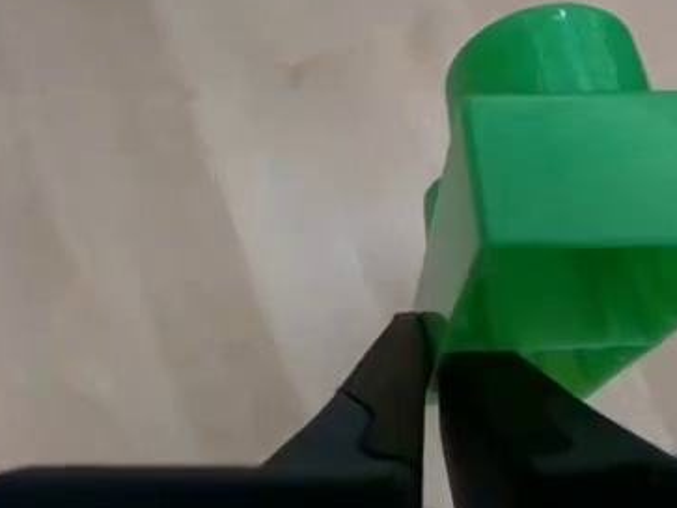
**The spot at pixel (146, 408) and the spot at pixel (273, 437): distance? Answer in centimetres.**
5.6 cm

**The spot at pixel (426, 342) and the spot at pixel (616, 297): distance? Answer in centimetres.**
2.9 cm

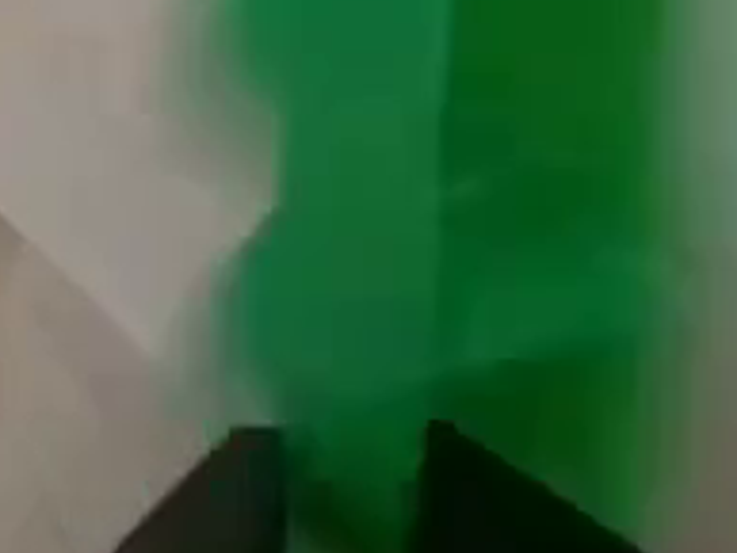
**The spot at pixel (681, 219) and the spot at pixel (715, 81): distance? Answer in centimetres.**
1.4 cm

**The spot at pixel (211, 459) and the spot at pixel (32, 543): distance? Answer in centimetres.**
5.9 cm

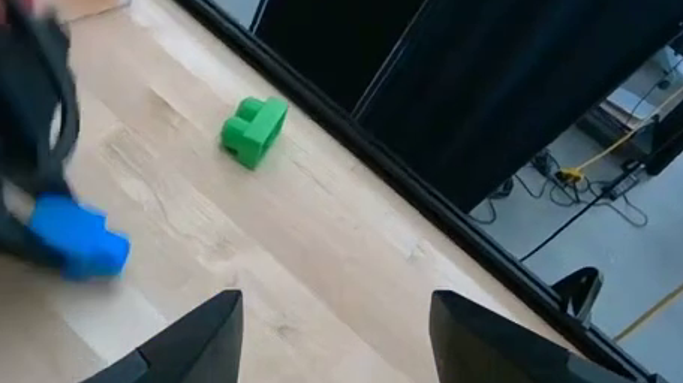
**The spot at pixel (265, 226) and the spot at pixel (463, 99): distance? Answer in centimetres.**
129.0 cm

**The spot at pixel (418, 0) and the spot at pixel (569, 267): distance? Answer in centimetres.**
137.6 cm

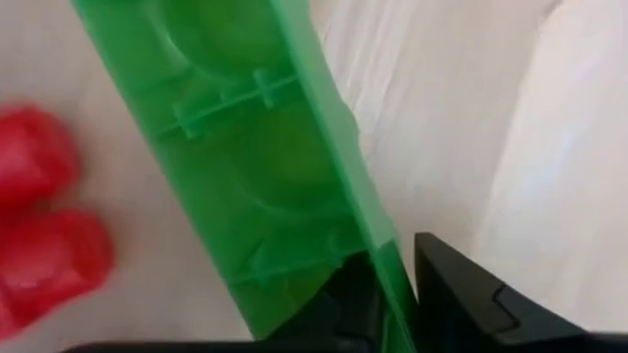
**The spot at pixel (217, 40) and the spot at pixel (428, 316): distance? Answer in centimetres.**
7.4 cm

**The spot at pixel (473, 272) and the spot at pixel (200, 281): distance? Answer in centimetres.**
9.6 cm

